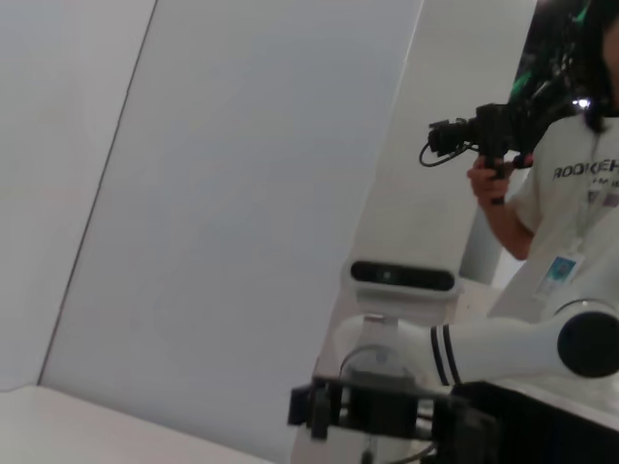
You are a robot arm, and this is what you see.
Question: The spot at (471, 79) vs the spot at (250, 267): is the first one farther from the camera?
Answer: Yes

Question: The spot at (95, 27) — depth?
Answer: About 788 millimeters

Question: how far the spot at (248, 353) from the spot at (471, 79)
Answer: About 1522 millimeters

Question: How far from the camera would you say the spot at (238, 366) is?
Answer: About 862 millimeters

